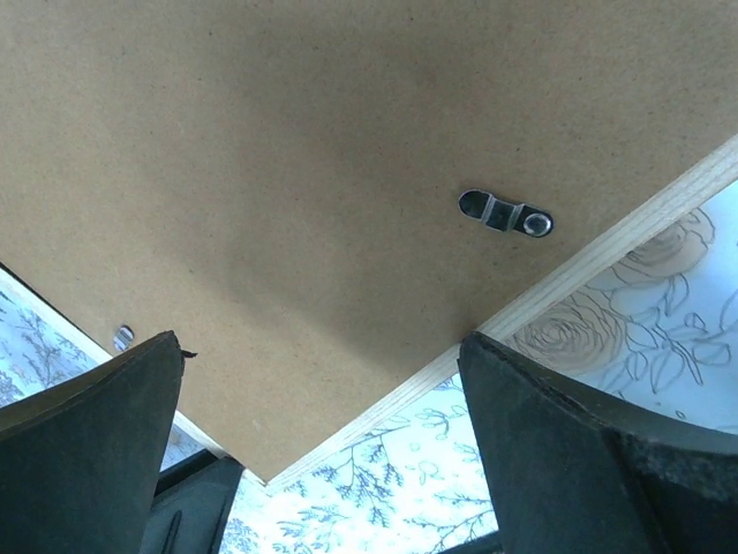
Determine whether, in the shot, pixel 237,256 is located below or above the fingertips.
above
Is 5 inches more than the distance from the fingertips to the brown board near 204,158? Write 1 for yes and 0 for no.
1
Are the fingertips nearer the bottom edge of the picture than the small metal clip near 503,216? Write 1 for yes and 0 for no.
1
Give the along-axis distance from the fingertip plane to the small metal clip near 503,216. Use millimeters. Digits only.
16
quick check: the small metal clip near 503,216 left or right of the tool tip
right
